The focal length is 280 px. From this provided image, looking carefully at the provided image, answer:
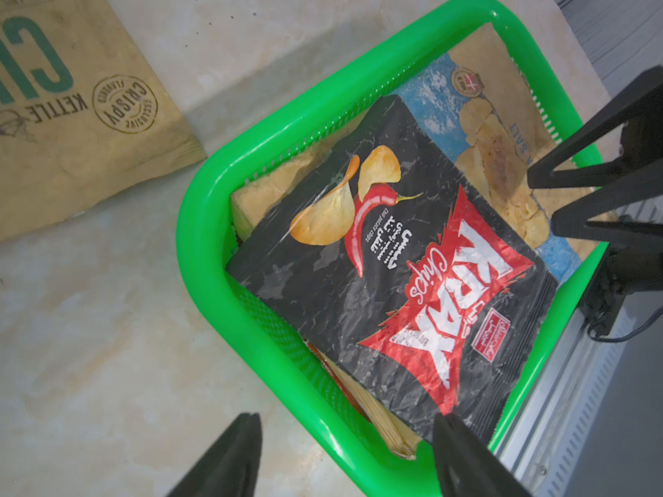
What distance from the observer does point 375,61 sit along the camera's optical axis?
0.682ft

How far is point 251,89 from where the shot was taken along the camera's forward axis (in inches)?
10.76

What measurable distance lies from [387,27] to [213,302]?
1.166 feet

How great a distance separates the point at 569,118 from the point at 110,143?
41.5 cm

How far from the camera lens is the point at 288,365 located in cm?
16.0

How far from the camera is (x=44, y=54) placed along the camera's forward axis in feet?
0.702

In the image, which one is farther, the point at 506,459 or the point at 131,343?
the point at 506,459

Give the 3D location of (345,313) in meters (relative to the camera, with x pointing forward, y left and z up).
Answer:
(0.166, -0.009, -0.037)

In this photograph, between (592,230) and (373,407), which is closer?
(592,230)

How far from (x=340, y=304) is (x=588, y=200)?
0.473 ft

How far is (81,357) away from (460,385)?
26.8 cm

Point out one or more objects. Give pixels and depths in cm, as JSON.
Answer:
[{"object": "green basket", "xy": [207, 206], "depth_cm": 15.9}, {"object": "pale-blue bag", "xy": [486, 142], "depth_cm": 22.6}, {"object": "tan CHIPS bag", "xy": [17, 112], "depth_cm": 20.4}]

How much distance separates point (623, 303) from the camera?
0.406 meters

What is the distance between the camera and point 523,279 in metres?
0.205

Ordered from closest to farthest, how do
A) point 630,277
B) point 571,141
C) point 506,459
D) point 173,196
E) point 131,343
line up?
point 571,141 < point 131,343 < point 173,196 < point 506,459 < point 630,277

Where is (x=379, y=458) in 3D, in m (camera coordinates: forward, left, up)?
(0.174, -0.031, -0.128)

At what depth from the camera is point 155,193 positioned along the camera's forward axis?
0.232m

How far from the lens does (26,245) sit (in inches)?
7.92
